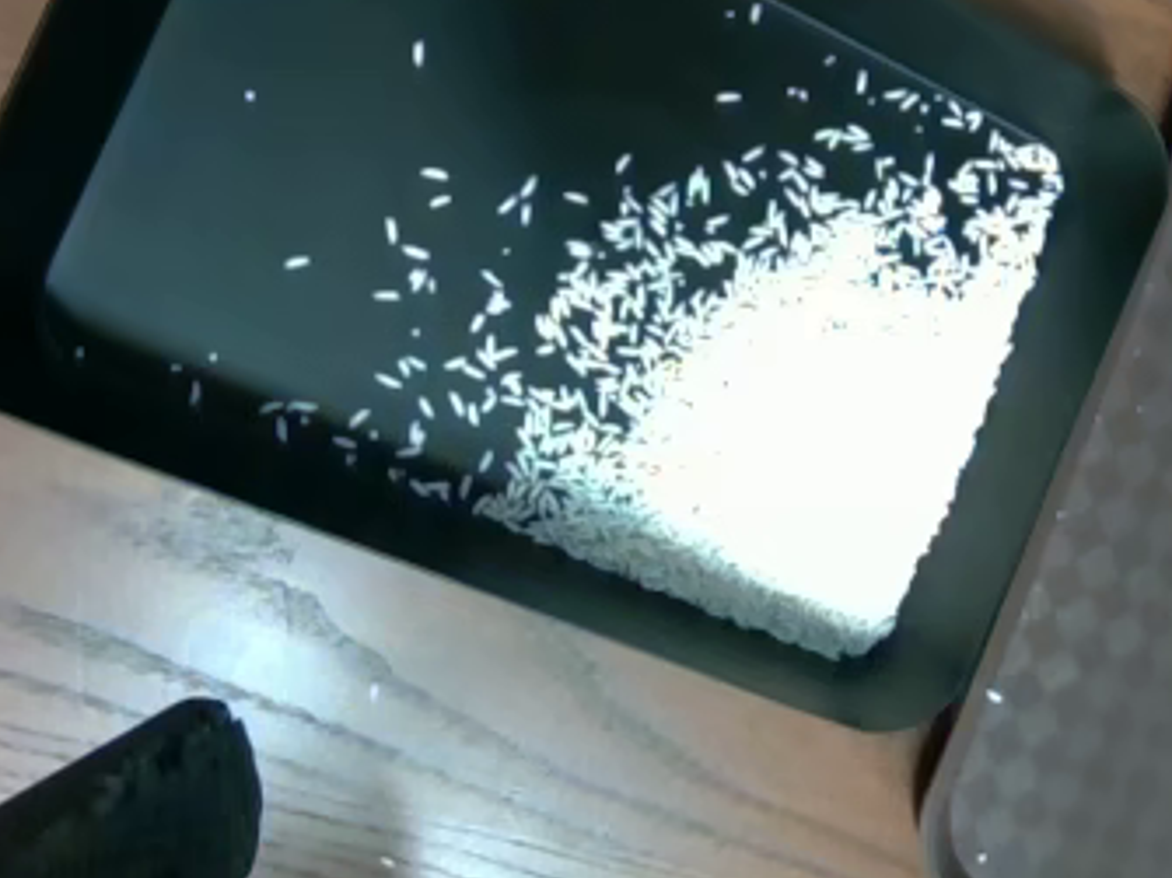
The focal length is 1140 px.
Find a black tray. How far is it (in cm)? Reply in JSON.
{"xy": [155, 183], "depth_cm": 29.4}
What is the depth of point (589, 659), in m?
0.327
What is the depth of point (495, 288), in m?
0.314
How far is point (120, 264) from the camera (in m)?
0.293
